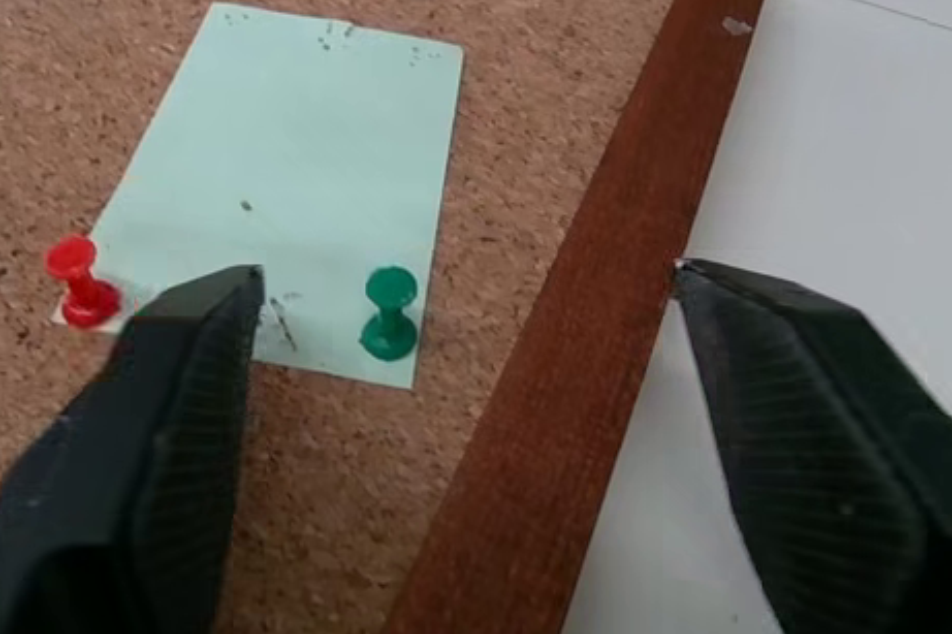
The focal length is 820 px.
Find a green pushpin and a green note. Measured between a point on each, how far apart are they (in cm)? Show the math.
Green pushpin: pixel (393, 310), depth ≈ 10.6 cm
Green note: pixel (279, 188), depth ≈ 13.0 cm
Gap across the image ≈ 2.5 cm
Depth gap = 13.0 - 10.6 = 2.4 cm
Total distance = sqrt(gap across the image^2 + depth gap^2) = sqrt(2.5^2 + 2.4^2) = 3.5 cm
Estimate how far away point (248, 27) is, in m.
0.155
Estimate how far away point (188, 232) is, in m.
0.122
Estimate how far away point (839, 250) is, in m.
0.148
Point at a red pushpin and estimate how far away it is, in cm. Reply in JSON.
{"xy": [79, 281], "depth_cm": 10.6}
